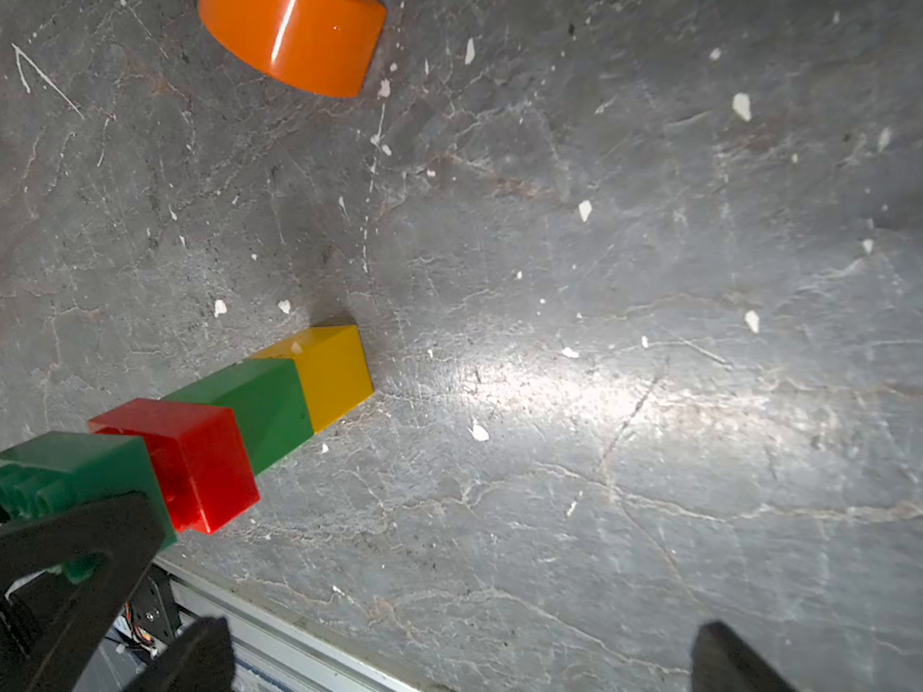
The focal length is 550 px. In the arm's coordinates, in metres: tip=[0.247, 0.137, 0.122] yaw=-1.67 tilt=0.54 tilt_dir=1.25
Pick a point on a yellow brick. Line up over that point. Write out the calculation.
Yellow brick: pixel (323, 352)
Spot straight below the gripper: (643, 384)
Error right in the picture ≈ -0.126 m
Error up in the picture ≈ -0.008 m (as if seen from straight overhead; perspective puts the point's pixel above the landing spot)
Picture right, in the arm's axes = (cos(yaw), sin(yaw)) = (cos(-1.67), sin(-1.67)) = (-0.099, -0.995)
Picture up, in the arm's axes = (-sin(yaw), cos(yaw)) = (0.995, -0.099)
Move = error right * picture right + error up * picture up = -0.126 * (-0.099, -0.995) + (-0.008) * (0.995, -0.099) = (0.005, 0.126) m
Goal = tip + move = (0.247, 0.137) + (0.005, 0.126) = (0.252, 0.263) m
Distance to move = sqrt(0.005^2 + 0.126^2) = 0.126 m
Lined up already (within 0.02 m)? 0.126 >= 0.02, so no
